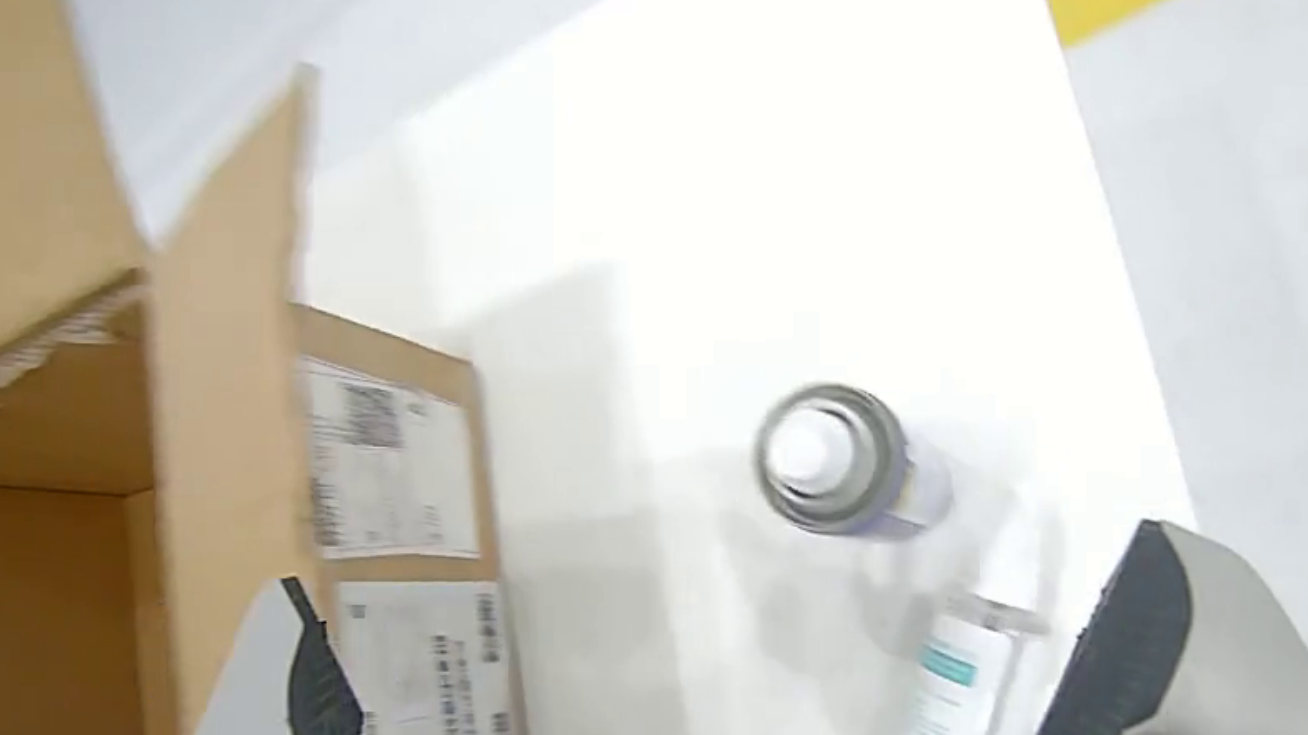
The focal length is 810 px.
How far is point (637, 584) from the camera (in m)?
0.36
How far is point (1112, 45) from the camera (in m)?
0.79
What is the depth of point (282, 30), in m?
1.45
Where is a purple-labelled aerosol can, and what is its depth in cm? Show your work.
Position in the image: (837, 459)
Opposite edges: (846, 534), (861, 390)
Size in the image = √((861 − 846)² + (534 − 390)²) = 145 px
Actual size ≈ 4.2 cm
Depth = focal length × actual size ÷ size in the image = 810 × 4.2 ÷ 145 = 23.5 cm
